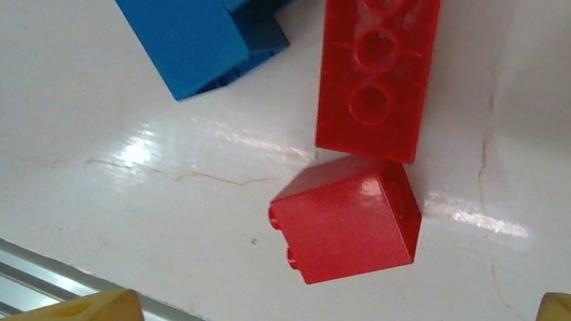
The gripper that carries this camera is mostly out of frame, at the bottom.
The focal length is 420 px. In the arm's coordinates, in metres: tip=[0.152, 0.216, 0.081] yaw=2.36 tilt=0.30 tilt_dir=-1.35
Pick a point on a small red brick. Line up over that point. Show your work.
Small red brick: at (347, 218)
Spot straight below the gripper: (372, 234)
Offset right in the picture ≈ -0.008 m
Offset up in the picture ≈ 0.005 m
Picture right, in the arm's axes = (cos(yaw), sin(yaw)) = (cos(2.36), sin(2.36)) = (-0.710, 0.704)
Picture up, in the arm's axes = (-sin(yaw), cos(yaw)) = (-0.704, -0.710)
Move = offset right × picture right + offset up × picture up = -0.008 × (-0.710, 0.704) + 0.005 × (-0.704, -0.710) = (0.002, -0.009) m
Goal = tip + move = (0.152, 0.216) + (0.002, -0.009) = (0.154, 0.207) m
Length of the move = √(0.002² + (-0.009)²) = 0.009 m
Lined up to begin with (within 0.02 m)? 0.009 < 0.02, so yes
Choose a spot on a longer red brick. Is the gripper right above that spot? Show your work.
Longer red brick: at (381, 38)
Spot straight below the gripper: (372, 234)
Offset right in the picture ≈ 0.000 m
Offset up in the picture ≈ 0.057 m
Picture right, in the arm's axes = (cos(yaw), sin(yaw)) = (cos(2.36), sin(2.36)) = (-0.710, 0.704)
Picture up, in the arm's axes = (-sin(yaw), cos(yaw)) = (-0.704, -0.710)
Move = offset right × picture right + offset up × picture up = 0.000 × (-0.710, 0.704) + 0.057 × (-0.704, -0.710) = (-0.040, -0.040) m
Goal = tip + move = (0.152, 0.216) + (-0.040, -0.040) = (0.112, 0.176) m
Length of the move = √((-0.040)² + (-0.040)²) = 0.057 m
Lined up (within 0.02 m)? 0.057 ≥ 0.02, so no
